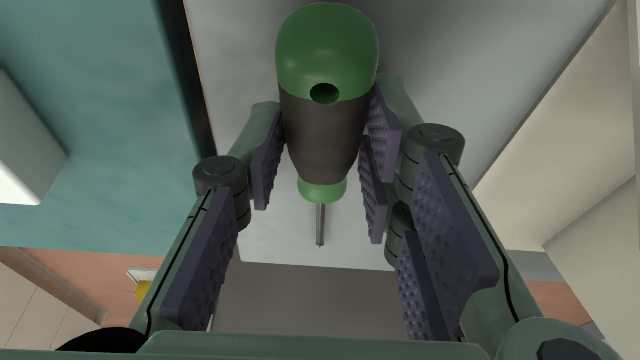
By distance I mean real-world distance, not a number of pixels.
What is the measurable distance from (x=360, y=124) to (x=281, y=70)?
3.5 cm

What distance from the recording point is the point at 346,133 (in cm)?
12.1

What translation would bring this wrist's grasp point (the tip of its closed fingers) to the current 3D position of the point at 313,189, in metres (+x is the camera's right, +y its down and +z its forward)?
(-0.004, 0.018, 0.037)

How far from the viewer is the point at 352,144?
129mm

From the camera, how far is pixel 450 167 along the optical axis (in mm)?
78

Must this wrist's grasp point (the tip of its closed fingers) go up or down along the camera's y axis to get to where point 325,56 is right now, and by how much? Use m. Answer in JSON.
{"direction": "up", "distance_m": 0.021}

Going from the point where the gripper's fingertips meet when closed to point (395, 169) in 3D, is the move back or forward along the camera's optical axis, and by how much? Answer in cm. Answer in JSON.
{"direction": "back", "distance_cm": 2.1}

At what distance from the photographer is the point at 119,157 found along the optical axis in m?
0.200

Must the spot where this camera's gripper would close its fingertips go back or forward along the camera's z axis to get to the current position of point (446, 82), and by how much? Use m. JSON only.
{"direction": "forward", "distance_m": 0.023}

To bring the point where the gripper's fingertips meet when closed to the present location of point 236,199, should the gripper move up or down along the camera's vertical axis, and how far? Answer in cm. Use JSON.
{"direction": "down", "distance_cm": 1.9}

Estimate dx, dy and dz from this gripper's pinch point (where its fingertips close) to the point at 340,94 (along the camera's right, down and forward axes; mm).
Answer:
(5, -12, -27)

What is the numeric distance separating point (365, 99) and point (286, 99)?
0.025 meters

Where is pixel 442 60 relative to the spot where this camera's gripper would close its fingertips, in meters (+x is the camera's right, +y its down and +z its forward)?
(0.050, -0.037, 0.015)

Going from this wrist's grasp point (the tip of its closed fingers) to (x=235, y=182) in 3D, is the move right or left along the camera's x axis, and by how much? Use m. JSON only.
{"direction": "left", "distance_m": 0.024}

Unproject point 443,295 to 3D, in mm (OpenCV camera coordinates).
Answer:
(23, 22, 65)

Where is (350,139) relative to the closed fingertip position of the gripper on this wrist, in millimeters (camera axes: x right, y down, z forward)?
(10, -2, -4)

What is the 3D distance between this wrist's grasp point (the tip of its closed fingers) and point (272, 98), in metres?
0.048

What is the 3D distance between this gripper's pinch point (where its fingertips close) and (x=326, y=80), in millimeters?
35

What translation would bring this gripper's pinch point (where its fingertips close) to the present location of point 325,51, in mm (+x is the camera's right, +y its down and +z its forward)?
(0, -22, -35)

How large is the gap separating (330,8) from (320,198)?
93 millimetres
